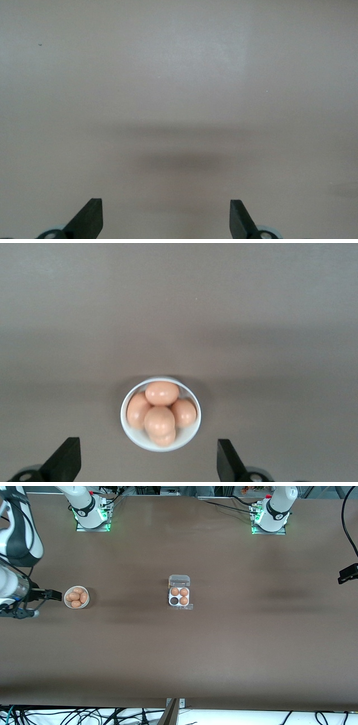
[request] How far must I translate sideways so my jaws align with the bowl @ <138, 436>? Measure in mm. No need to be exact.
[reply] Approximately 31 millimeters to the left.
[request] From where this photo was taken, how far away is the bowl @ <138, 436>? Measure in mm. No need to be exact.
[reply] It's roughly 366 millimeters from the lens.
